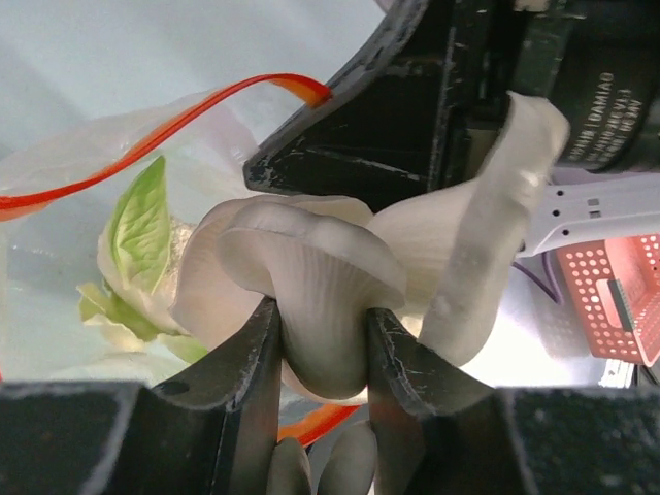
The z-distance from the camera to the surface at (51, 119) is 34 cm.
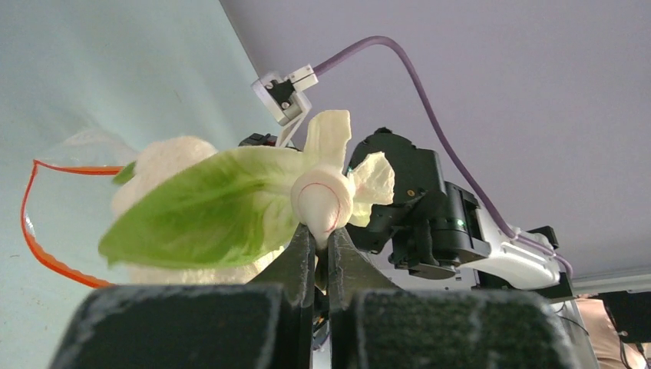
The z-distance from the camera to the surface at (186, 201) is 14 cm.
